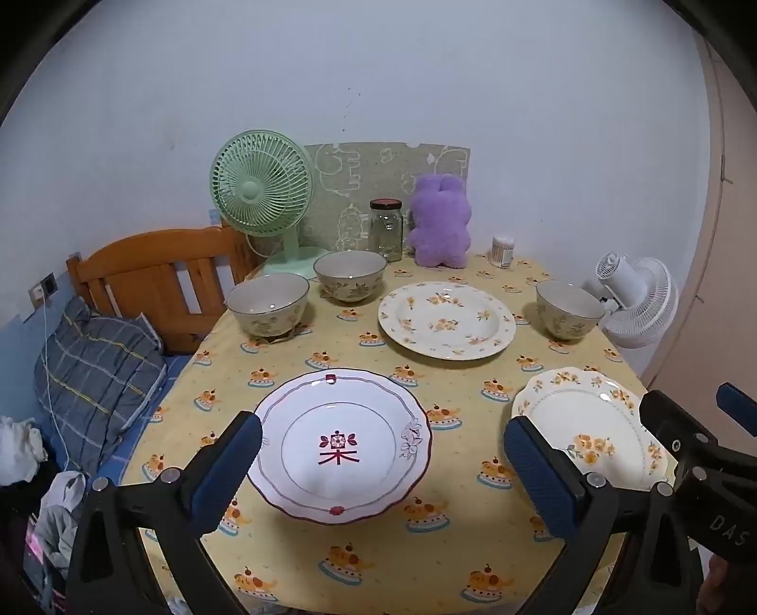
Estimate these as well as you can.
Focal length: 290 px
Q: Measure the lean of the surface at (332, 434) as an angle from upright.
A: About 88°
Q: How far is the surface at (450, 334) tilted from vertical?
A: About 87°
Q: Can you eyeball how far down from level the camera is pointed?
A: About 31°
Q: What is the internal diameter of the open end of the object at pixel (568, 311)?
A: About 0.117 meters
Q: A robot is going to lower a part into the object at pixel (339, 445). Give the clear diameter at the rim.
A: About 0.160 meters
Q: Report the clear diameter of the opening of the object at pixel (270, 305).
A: About 0.116 meters
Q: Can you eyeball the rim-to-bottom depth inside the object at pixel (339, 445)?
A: About 0.027 meters
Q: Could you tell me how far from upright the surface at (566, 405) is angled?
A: About 73°
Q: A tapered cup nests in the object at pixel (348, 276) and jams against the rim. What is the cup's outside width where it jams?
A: About 0.114 meters
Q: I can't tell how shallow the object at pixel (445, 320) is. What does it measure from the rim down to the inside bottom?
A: About 0.028 meters
